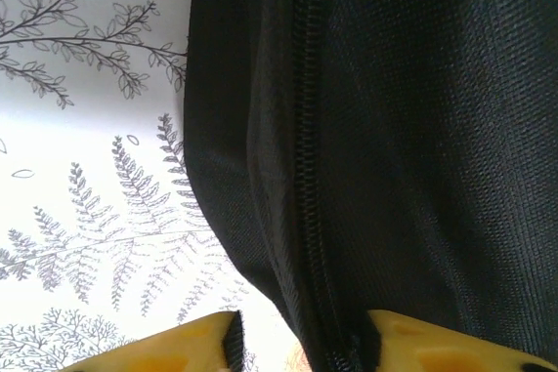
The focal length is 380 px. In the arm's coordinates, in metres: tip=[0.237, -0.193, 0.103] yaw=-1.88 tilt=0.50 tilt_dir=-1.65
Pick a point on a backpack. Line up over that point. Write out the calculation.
Backpack: at (420, 130)
Going straight down, the gripper lands at: (302, 328)
Gap right in the picture ≈ 0.029 m
Gap up in the picture ≈ 0.047 m
Picture right, in the arm's axes = (cos(yaw), sin(yaw)) = (cos(-1.88), sin(-1.88)) = (-0.304, -0.953)
Picture up, in the arm's axes = (-sin(yaw), cos(yaw)) = (0.953, -0.304)
Move = gap right × picture right + gap up × picture up = 0.029 × (-0.304, -0.953) + 0.047 × (0.953, -0.304) = (0.036, -0.042) m
Goal = tip + move = (0.237, -0.193) + (0.036, -0.042) = (0.273, -0.235) m
Distance to move = √(0.036² + (-0.042)²) = 0.055 m
Already lined up (within 0.02 m)? 0.055 ≥ 0.02, so no
